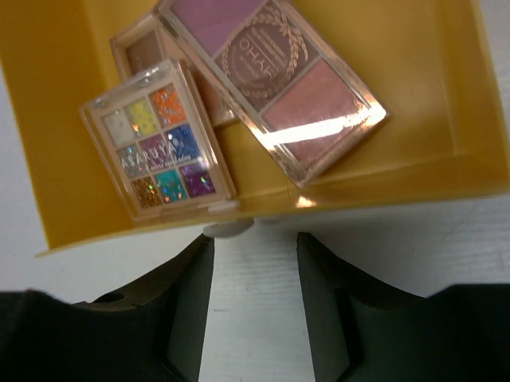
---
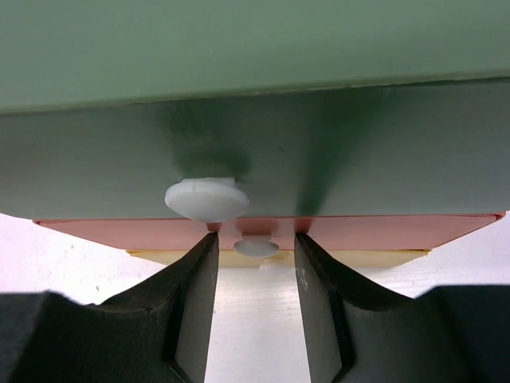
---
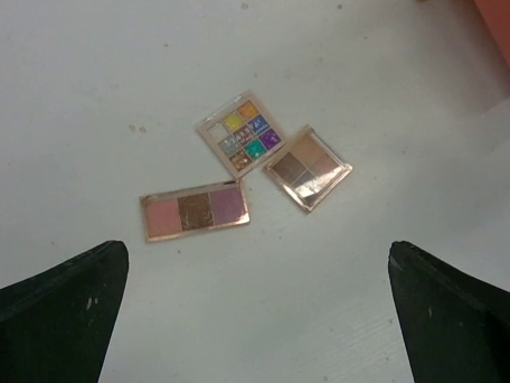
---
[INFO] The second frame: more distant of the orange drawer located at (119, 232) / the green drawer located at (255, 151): the orange drawer
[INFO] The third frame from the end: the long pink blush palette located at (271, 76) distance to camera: 13.4 centimeters
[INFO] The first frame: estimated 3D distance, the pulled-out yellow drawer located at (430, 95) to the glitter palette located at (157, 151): 12.5 centimeters
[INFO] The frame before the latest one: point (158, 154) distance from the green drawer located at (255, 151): 2.3 centimeters
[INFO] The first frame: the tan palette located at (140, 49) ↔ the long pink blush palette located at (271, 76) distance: 8.7 centimeters
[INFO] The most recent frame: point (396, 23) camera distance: 49.3 centimeters
